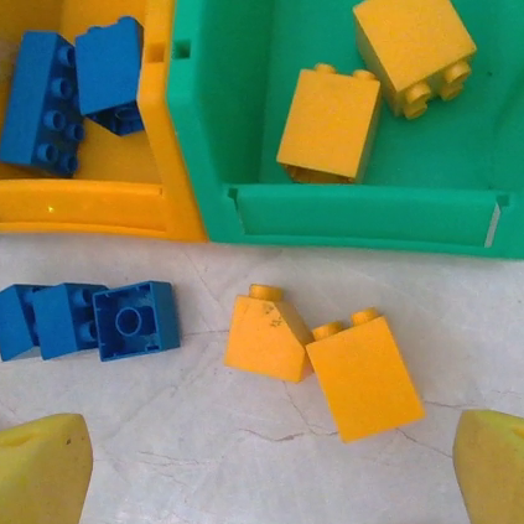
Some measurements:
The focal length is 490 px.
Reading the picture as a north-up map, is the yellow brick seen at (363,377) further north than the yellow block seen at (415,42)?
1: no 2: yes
1

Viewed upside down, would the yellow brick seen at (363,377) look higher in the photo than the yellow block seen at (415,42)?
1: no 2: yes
2

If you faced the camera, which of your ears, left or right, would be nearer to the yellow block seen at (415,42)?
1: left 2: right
1

